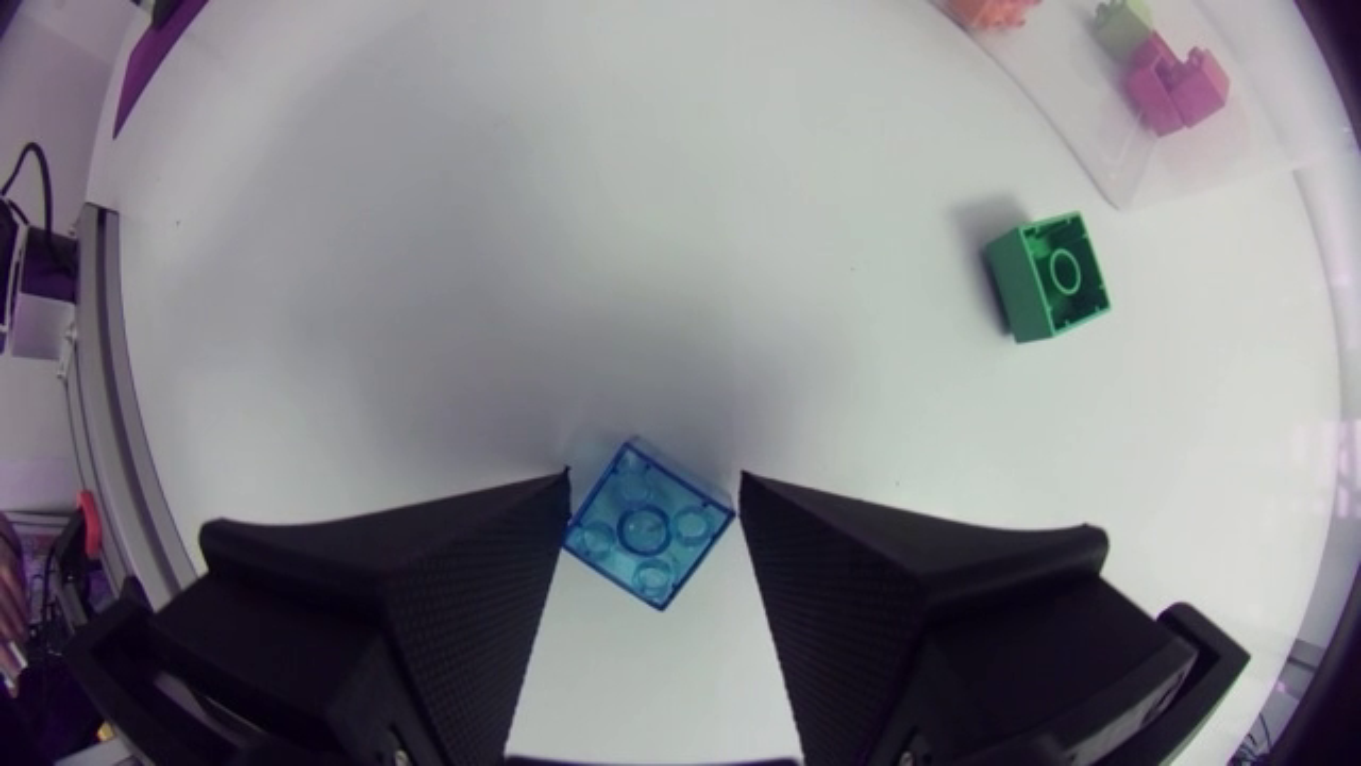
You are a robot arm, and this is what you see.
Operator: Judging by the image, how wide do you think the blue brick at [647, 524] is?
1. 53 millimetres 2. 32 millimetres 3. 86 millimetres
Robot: 2
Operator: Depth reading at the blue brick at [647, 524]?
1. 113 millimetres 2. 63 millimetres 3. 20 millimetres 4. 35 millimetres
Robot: 1
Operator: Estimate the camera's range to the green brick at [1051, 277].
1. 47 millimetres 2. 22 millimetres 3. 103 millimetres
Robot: 3
